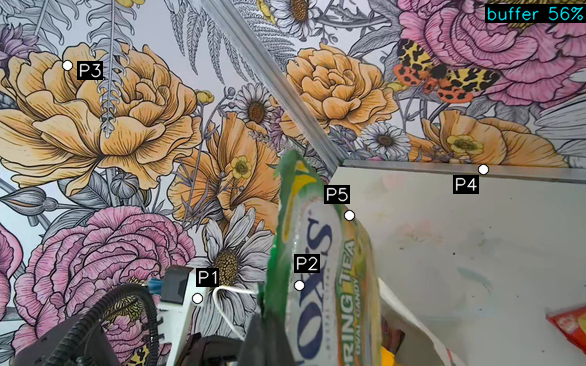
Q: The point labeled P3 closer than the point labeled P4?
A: Yes
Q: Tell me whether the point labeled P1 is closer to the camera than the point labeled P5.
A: No
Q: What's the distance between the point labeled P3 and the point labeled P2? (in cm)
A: 56.8 centimeters
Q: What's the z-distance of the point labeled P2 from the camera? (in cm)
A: 9.7 centimeters
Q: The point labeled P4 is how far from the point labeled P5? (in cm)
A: 57.0 centimeters
